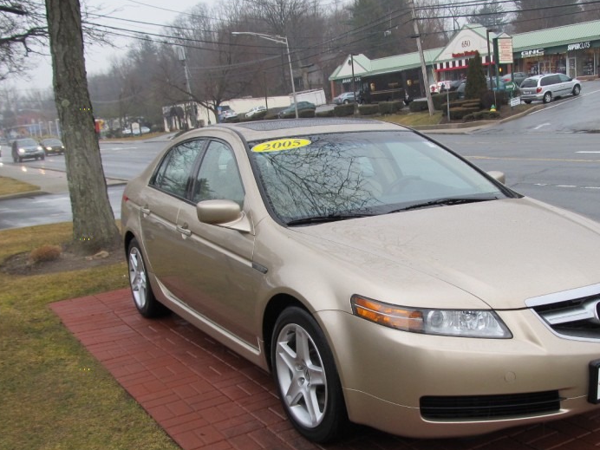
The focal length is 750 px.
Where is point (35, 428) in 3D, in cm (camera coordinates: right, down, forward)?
(-153, 118, 436)

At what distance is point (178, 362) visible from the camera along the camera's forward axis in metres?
5.32

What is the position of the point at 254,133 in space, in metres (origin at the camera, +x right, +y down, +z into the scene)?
(-0.30, -0.61, 5.05)

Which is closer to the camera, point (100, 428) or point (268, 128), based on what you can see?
point (100, 428)

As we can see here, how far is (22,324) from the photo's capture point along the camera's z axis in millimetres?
6707

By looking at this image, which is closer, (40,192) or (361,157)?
(361,157)

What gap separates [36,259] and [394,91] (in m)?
59.2

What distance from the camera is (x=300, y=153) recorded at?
480cm

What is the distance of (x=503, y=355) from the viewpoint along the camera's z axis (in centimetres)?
307

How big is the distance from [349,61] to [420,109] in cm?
2012

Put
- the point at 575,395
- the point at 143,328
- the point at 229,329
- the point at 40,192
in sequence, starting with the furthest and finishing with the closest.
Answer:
the point at 40,192
the point at 143,328
the point at 229,329
the point at 575,395

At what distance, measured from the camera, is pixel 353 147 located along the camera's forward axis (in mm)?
4947

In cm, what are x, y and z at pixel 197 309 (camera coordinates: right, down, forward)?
(-71, 58, 519)

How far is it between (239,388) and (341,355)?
4.94ft

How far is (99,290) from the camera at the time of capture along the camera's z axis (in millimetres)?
7906

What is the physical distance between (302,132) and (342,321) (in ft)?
6.52

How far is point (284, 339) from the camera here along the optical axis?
392cm

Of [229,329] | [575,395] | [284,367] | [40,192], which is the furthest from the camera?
[40,192]

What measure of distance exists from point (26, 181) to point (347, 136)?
2432cm

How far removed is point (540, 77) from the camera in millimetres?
44459

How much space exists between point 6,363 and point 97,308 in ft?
5.01

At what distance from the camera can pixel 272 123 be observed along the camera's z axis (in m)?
5.39

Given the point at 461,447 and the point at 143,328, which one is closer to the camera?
the point at 461,447
